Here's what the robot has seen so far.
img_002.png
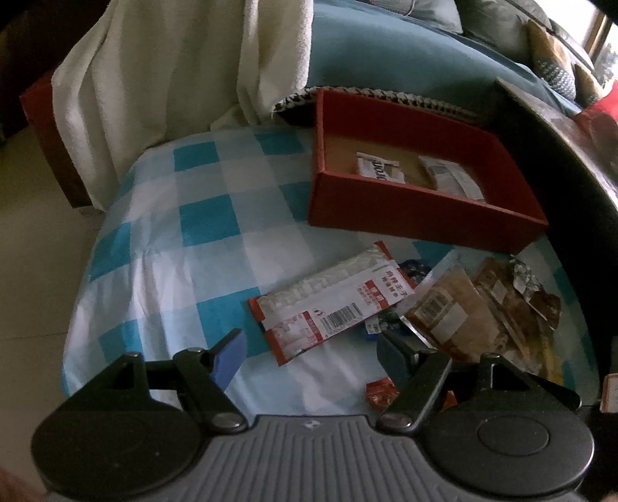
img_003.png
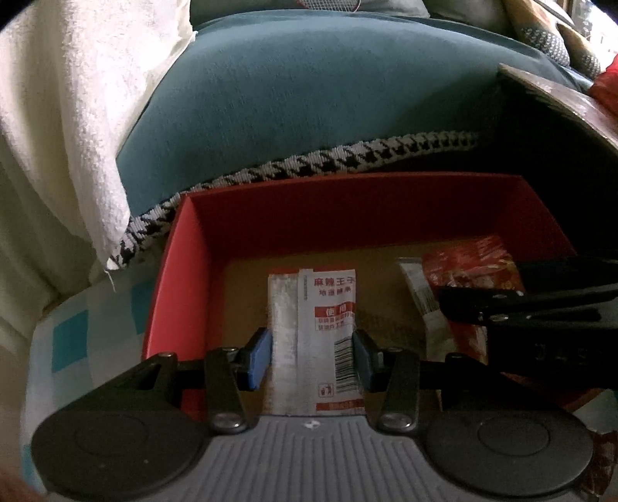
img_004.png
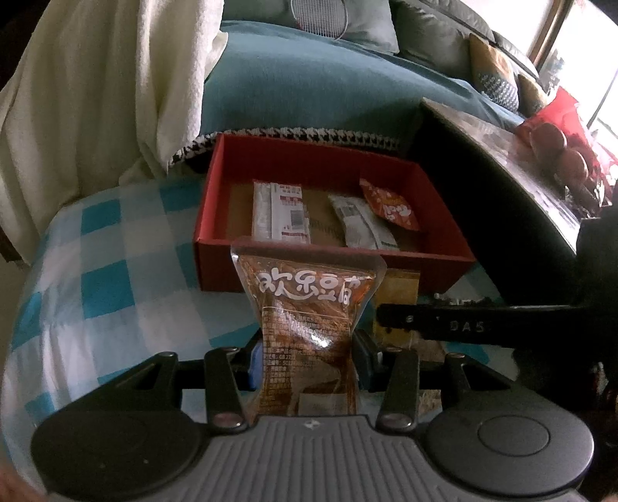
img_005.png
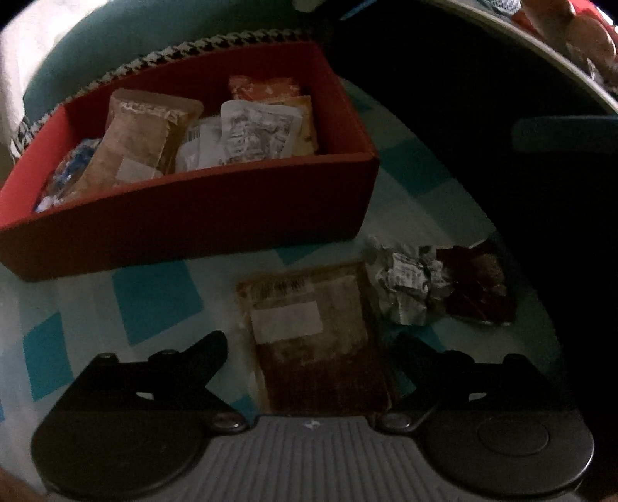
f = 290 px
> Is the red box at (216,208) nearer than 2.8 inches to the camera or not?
No
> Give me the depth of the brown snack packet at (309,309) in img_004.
Somewhere near 5.5 inches.
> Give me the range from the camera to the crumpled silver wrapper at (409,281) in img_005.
About 6.1 inches from the camera.
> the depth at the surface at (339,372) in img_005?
5.8 inches or so.
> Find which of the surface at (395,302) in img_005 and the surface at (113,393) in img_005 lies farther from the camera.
That's the surface at (395,302) in img_005.
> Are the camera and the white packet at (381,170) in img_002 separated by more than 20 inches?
No
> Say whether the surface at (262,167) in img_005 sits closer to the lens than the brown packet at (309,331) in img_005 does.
Yes
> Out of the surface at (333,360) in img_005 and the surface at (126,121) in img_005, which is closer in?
The surface at (333,360) in img_005 is closer to the camera.
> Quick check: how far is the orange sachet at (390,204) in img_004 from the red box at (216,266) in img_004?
It's about 9.7 inches.
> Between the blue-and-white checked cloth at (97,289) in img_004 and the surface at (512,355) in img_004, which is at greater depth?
The surface at (512,355) in img_004, I'd say.
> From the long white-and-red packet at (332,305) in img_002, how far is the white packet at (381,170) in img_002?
They're about 7.0 inches apart.
